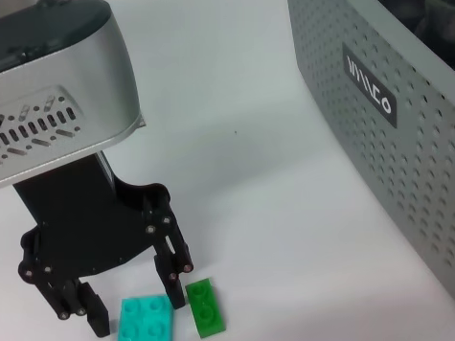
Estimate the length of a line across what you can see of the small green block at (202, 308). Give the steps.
Actual span ≈ 1.5 cm
Edges: (192, 312), (217, 304)
Span in the image = √((217 - 192)² + (312 - 304)²) = 26 px
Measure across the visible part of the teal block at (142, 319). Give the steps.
Actual span ≈ 3.3 cm
Edges: (120, 319), (172, 319)
Span in the image = 172 - 120 = 52 px
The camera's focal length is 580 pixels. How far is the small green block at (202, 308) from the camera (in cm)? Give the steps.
Depth = focal length × actual span / span in the image = 580 × 1.5 / 26 = 33.5 cm
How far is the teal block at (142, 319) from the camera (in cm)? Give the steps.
Depth = focal length × actual span / span in the image = 580 × 3.3 / 52 = 36.8 cm
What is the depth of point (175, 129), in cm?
46.7
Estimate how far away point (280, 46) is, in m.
0.505
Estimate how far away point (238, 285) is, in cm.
35.9
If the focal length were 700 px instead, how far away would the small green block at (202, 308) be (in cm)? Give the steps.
Depth = focal length × actual span / span in the image = 700 × 1.5 / 26 = 40.4 cm
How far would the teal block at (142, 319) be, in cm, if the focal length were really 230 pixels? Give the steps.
Depth = focal length × actual span / span in the image = 230 × 3.3 / 52 = 14.6 cm
